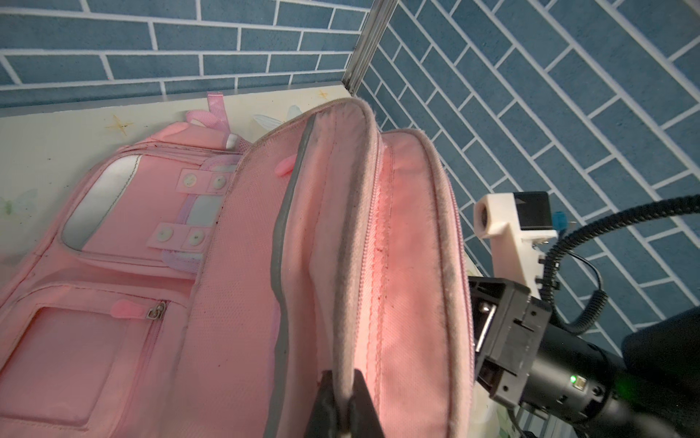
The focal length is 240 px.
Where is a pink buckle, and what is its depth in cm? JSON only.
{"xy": [183, 238], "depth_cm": 25.6}
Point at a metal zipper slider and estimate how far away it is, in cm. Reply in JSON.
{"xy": [156, 311], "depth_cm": 21.6}
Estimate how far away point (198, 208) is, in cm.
28.0
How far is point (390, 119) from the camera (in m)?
0.606
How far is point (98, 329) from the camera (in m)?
0.203
